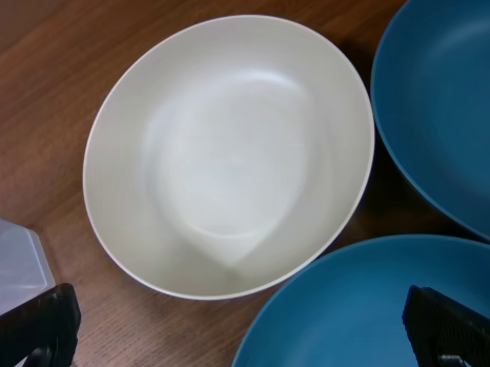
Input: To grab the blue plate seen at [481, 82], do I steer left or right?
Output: Right.
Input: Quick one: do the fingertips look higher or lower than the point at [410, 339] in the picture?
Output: Higher.
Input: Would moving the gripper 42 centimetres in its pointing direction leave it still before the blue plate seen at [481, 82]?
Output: Nope.
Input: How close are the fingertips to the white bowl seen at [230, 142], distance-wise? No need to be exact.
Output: 19 centimetres.
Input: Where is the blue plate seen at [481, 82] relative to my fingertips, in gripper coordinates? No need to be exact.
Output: 16 centimetres right, then 3 centimetres up, then 18 centimetres forward.
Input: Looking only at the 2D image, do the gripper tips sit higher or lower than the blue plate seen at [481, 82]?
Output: Lower.
